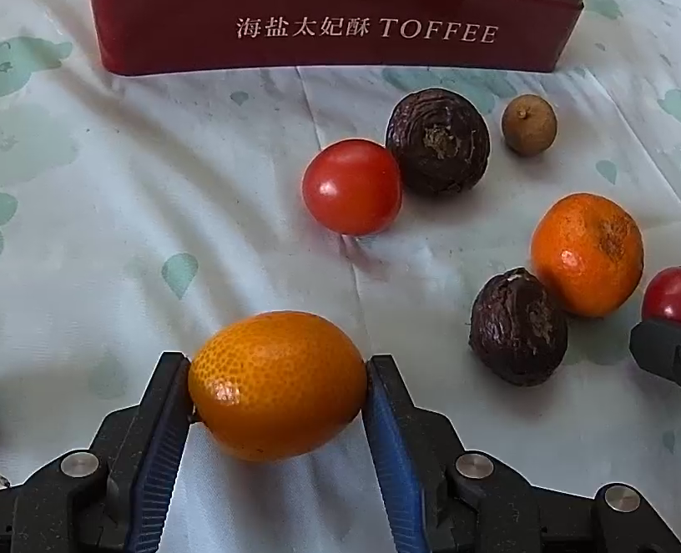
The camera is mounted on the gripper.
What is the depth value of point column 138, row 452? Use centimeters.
8.1cm
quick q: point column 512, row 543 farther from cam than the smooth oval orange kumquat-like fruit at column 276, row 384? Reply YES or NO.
NO
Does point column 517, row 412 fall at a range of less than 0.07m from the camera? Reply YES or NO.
NO
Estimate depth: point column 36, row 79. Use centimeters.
18.2cm
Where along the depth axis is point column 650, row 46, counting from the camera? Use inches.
11.9in
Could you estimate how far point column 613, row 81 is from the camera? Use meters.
0.258m
